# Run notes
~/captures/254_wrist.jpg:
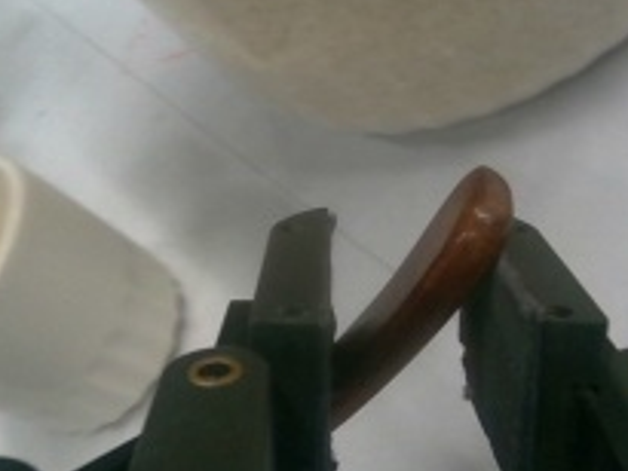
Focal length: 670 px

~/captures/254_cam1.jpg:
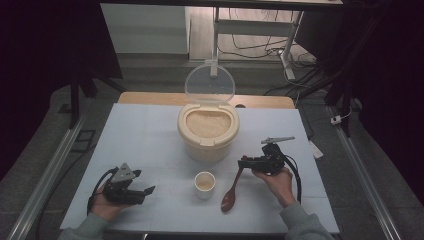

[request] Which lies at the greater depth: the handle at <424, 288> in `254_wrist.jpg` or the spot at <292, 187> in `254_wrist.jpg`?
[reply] The spot at <292, 187> in `254_wrist.jpg`.
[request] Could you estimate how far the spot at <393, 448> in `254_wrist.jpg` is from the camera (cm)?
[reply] 16.0 cm.
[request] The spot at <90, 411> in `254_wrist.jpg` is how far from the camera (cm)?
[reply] 19.5 cm.
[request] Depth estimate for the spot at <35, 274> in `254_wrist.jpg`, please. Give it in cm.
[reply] 16.5 cm.
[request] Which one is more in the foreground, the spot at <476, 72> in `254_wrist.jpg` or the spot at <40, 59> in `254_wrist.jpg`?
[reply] The spot at <476, 72> in `254_wrist.jpg`.
